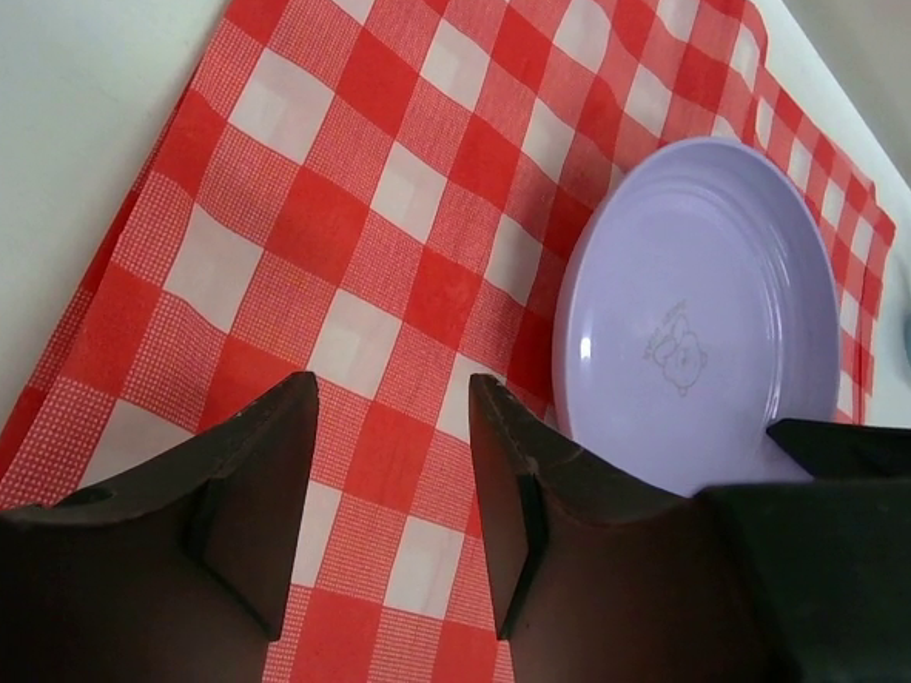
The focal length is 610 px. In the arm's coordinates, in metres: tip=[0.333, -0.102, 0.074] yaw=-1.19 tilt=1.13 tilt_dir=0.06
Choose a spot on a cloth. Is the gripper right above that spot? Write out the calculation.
Cloth: at (406, 124)
Where the gripper would land: (300, 393)
Offset right in the image ≈ 0.040 m
Offset up in the image ≈ 0.105 m
Image right, in the arm's axes = (cos(yaw), sin(yaw)) = (cos(-1.19), sin(-1.19)) = (0.372, -0.928)
Image up, in the arm's axes = (-sin(yaw), cos(yaw)) = (0.928, 0.372)
Move = offset right × image right + offset up × image up = 0.040 × (0.372, -0.928) + 0.105 × (0.928, 0.372) = (0.112, 0.002) m
New position = tip + move = (0.333, -0.102) + (0.112, 0.002) = (0.445, -0.100) m
Length of the move = √(0.112² + 0.002²) = 0.112 m
Lined up (within 0.02 m)? 0.112 ≥ 0.02, so no
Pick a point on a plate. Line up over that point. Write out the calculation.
Plate: at (695, 321)
Where the gripper would land: (300, 393)
Offset right in the image ≈ 0.206 m
Offset up in the image ≈ 0.037 m
Image right, in the arm's axes = (cos(yaw), sin(yaw)) = (cos(-1.19), sin(-1.19)) = (0.372, -0.928)
Image up, in the arm's axes = (-sin(yaw), cos(yaw)) = (0.928, 0.372)
Move = offset right × image right + offset up × image up = 0.206 × (0.372, -0.928) + 0.037 × (0.928, 0.372) = (0.111, -0.177) m
New position = tip + move = (0.333, -0.102) + (0.111, -0.177) = (0.444, -0.279) m
Length of the move = √(0.111² + (-0.177)²) = 0.209 m
Lined up already (within 0.02 m)? 0.209 ≥ 0.02, so no
